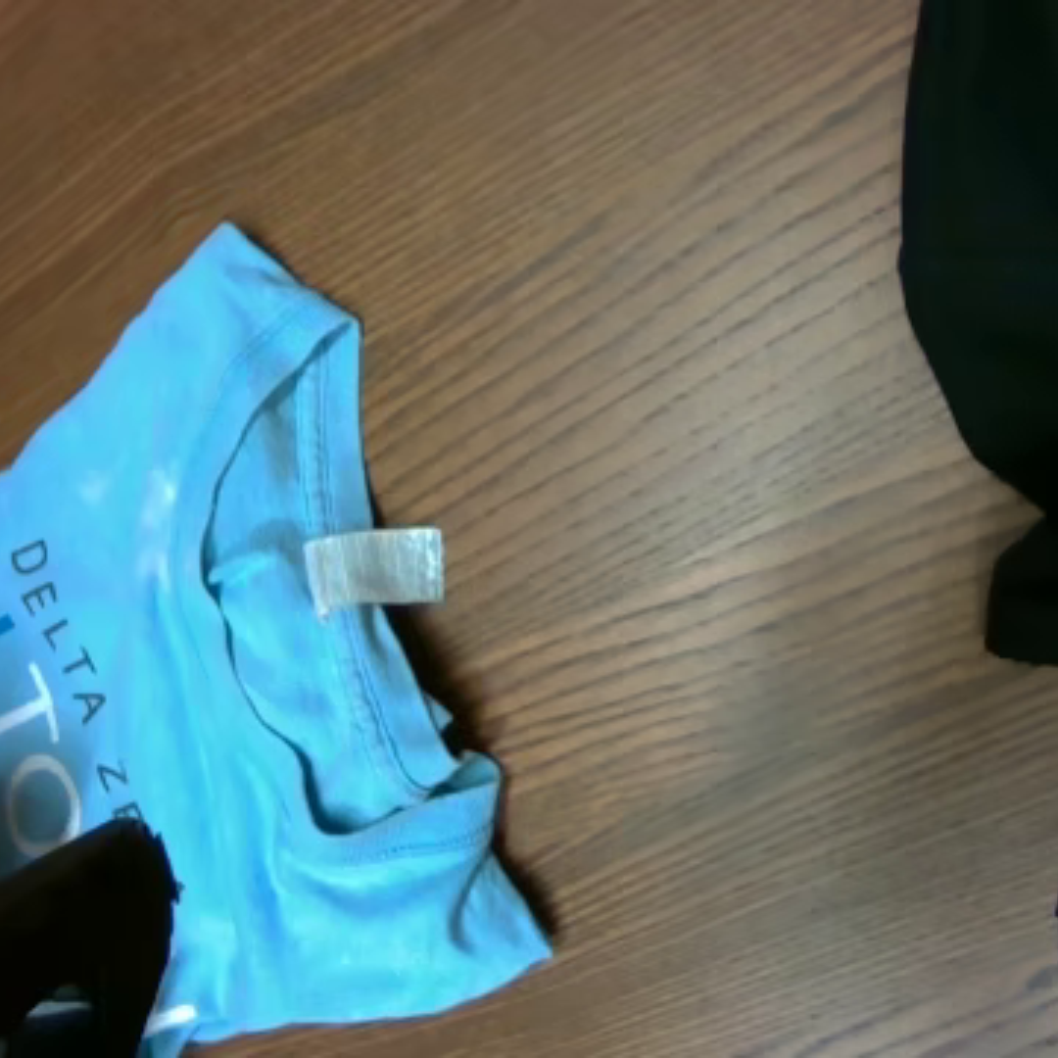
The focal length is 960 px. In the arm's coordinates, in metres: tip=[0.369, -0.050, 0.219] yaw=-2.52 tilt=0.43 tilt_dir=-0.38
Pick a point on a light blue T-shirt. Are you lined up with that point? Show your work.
Light blue T-shirt: pixel (124, 677)
Where the gripper would land: (782, 588)
Gap right in the picture ≈ -0.234 m
Gap up in the picture ≈ -0.039 m
Picture right, in the arm's axes = (cos(yaw), sin(yaw)) = (cos(-2.52), sin(-2.52)) = (-0.813, -0.582)
Picture up, in the arm's axes = (-sin(yaw), cos(yaw)) = (0.582, -0.813)
Move = gap right * picture right + gap up * picture up = -0.234 * (-0.813, -0.582) + (-0.039) * (0.582, -0.813) = (0.168, 0.168) m
Target = tip + move = (0.369, -0.050) + (0.168, 0.168) = (0.537, 0.118) m
Length of the move = sqrt(0.168^2 + 0.168^2) = 0.238 m
Lined up (within 0.02 m)? 0.238 >= 0.02, so no
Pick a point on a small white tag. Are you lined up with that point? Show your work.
Small white tag: pixel (377, 568)
Where the gripper would land: (782, 588)
Gap right in the picture ≈ -0.139 m
Gap up in the picture ≈ 0.003 m
Picture right, in the arm's axes = (cos(yaw), sin(yaw)) = (cos(-2.52), sin(-2.52)) = (-0.813, -0.582)
Picture up, in the arm's axes = (-sin(yaw), cos(yaw)) = (0.582, -0.813)
Move = gap right * picture right + gap up * picture up = -0.139 * (-0.813, -0.582) + 0.003 * (0.582, -0.813) = (0.115, 0.078) m
Target = tip + move = (0.369, -0.050) + (0.115, 0.078) = (0.484, 0.028) m
Length of the move = sqrt(0.115^2 + 0.078^2) = 0.139 m
Lined up (within 0.02 m)? 0.139 >= 0.02, so no
